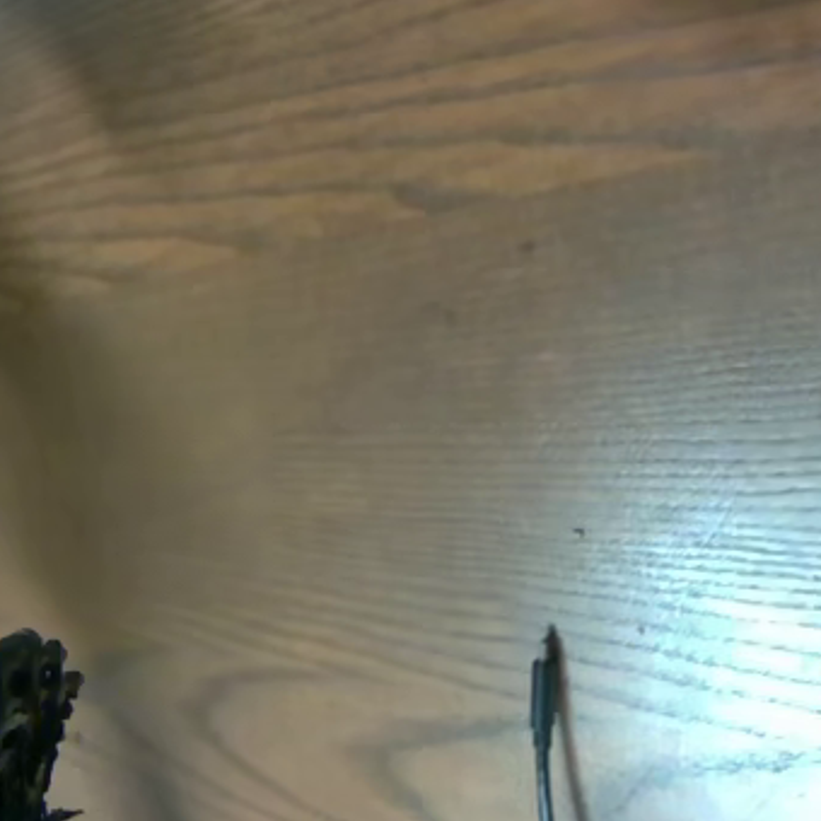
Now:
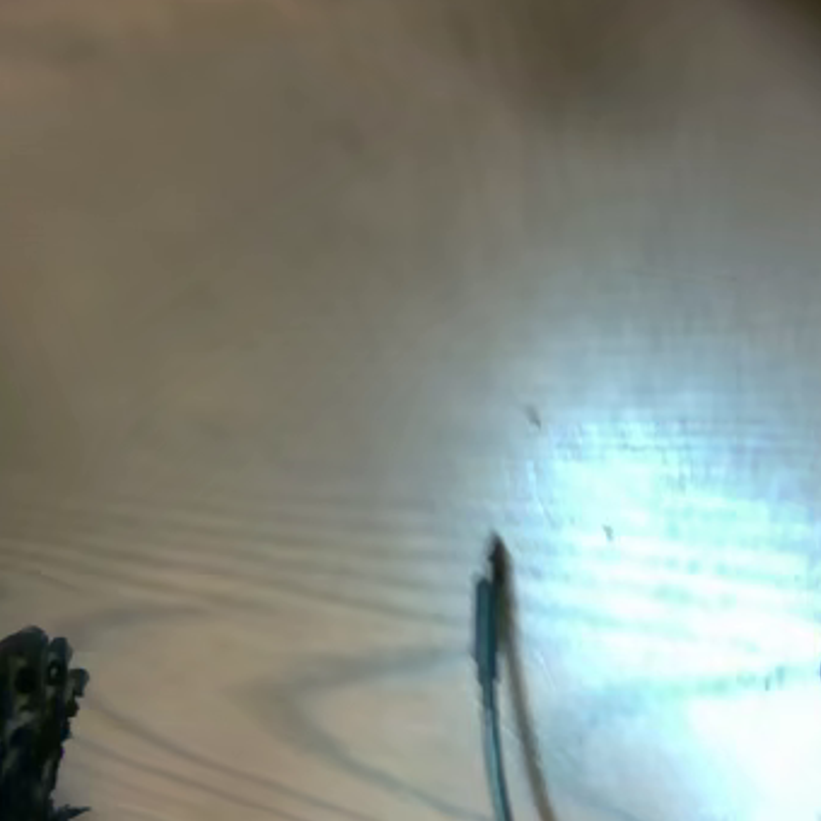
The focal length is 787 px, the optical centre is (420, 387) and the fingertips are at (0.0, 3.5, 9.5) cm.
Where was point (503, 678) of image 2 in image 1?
[556, 748]
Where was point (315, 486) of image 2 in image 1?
[410, 577]
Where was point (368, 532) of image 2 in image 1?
[450, 617]
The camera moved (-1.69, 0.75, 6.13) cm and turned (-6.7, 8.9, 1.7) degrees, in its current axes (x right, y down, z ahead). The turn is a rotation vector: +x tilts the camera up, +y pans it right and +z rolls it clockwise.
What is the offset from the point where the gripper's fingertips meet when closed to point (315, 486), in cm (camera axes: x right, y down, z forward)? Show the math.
In image 1: (410, 577)
Lens distortion: small
With the camera's turn undone = (410, 577) rotated by (6.7, -8.9, -1.7) degrees = (292, 486)
Disparity in x = 292 - 315 = -23 px
Pixels from centre = 292 - 420 = -128 px
Depth = (focal length * move right - pixels from centre * move ahead) / disparity = (787 * (-1.69) - (-128) * 6.13) / (-23) = (-1330.03 - (-784.64)) / (-23) = -545.39 / (-23) = 23.7 cm
Right of the camera = (x - centre x) * depth / focal length = (315 - 420) * 23.7 / 787 = -3.2 cm
Down from the camera = (y - centre y) * depth / focal length = (486 - 387) * 23.7 / 787 = 3.0 cm
Offset = (right, down, depth) - fingertips = (-3.2, 3.0, 23.7) - (0.0, 3.5, 9.5) = (-3.2, -0.5, 14.2) cm
If I closed now, would that point be between the fingertips? no
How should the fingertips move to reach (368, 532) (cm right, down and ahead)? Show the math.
In image 1: (450, 617)
Lens distortion: small
With the camera's turn undone = (450, 617) rotated by (6.7, -8.9, -1.7) degrees = (333, 522)
Disparity in x = 333 - 368 = -35 px
Pixels from centre = 333 - 420 = -87 px
Depth = (focal length * move right - pixels from centre * move ahead) / disparity = (787 * (-1.69) - (-87) * 6.13) / (-35) = (-1330.03 - (-533.31)) / (-35) = -796.72 / (-35) = 22.8 cm
Right of the camera = (x - centre x) * depth / focal length = (368 - 420) * 22.8 / 787 = -1.5 cm
Down from the camera = (y - centre y) * depth / focal length = (532 - 387) * 22.8 / 787 = 4.2 cm
Offset = (right, down, depth) - fingertips = (-1.5, 4.2, 22.8) - (0.0, 3.5, 9.5) = (-1.5, 0.7, 13.3) cm
If I closed now, would that point be between the fingertips? no
